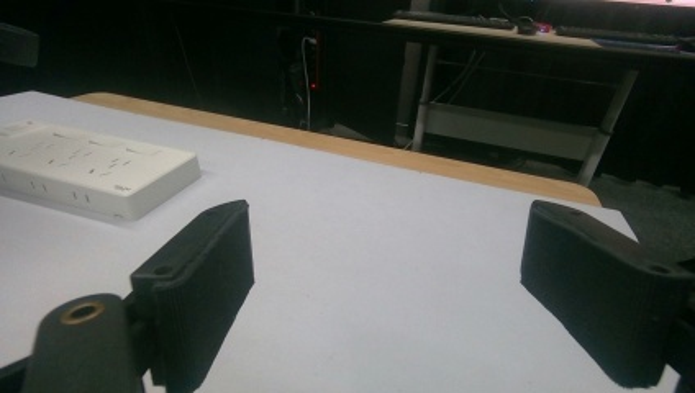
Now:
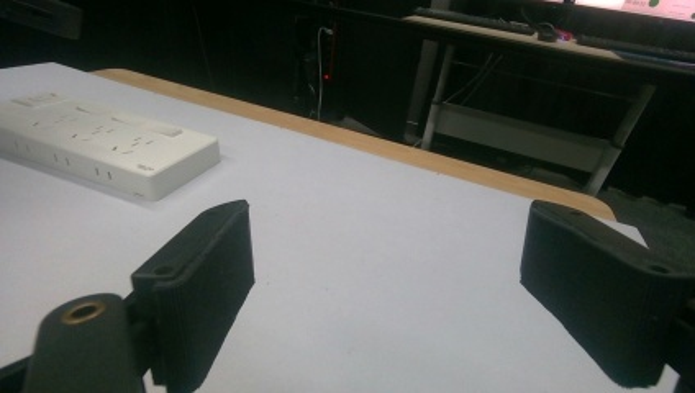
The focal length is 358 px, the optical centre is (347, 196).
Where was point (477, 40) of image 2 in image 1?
[458, 38]
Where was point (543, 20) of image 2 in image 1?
[521, 14]
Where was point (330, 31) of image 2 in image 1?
[313, 41]
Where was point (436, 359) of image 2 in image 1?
[423, 359]
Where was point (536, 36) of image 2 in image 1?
[516, 31]
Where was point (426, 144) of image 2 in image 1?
[417, 145]
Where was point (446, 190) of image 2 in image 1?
[430, 188]
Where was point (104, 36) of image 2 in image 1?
[87, 62]
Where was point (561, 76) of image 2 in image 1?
[545, 67]
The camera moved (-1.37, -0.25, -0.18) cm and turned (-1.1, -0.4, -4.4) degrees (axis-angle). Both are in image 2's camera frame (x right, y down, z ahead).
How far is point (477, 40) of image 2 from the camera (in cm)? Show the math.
In image 1: (458, 38)
Lens distortion: small
Without the rotation = (458, 38) rotated by (1.1, 0.4, 4.4) degrees = (474, 39)
Parallax in x = 474 - 477 = -3 px, too small to triangulate
Depth ≈ 107.8 cm
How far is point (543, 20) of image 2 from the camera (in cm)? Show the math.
In image 1: (521, 14)
Lens distortion: small
Without the rotation = (521, 14) rotated by (1.1, 0.4, 4.4) degrees = (540, 19)
Parallax in x = 540 - 543 = -3 px, too small to triangulate
Depth ≈ 143.4 cm
